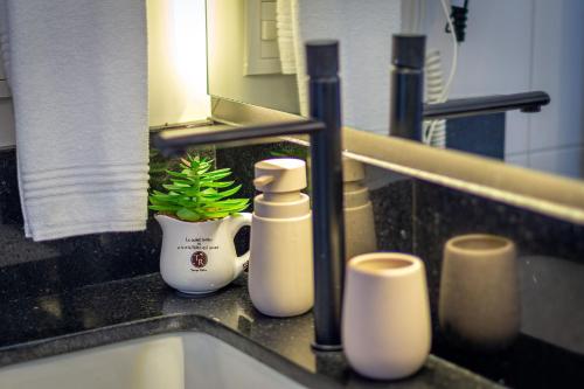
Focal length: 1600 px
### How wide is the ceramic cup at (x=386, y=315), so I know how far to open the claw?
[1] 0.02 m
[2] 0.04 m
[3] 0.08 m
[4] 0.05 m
[3]

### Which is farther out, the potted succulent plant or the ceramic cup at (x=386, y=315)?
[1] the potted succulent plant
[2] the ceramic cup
[1]

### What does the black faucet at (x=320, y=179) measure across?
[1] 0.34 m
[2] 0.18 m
[2]

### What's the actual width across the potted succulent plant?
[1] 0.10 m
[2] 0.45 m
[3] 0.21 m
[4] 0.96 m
[1]

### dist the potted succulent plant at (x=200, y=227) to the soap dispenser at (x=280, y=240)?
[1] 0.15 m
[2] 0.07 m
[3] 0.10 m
[1]

